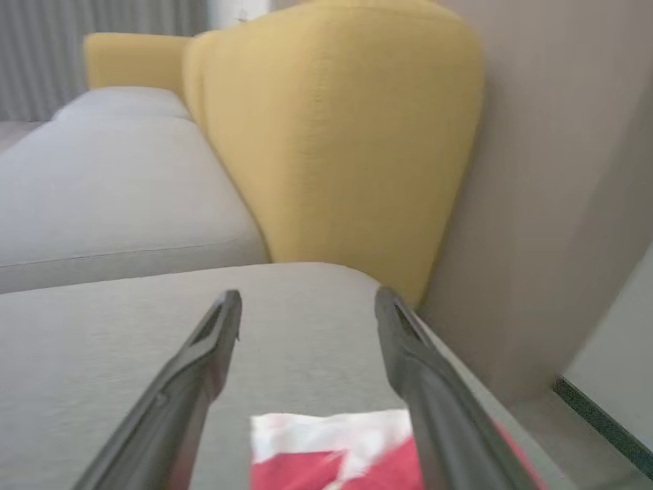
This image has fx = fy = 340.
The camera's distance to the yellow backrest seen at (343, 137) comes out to 47.2 cm.
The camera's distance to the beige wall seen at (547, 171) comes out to 53.5 cm.
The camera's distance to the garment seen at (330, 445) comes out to 20.0 cm.
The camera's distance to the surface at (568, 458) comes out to 65.2 cm.
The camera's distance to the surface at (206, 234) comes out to 53.5 cm.
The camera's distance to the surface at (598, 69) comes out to 46.8 cm.
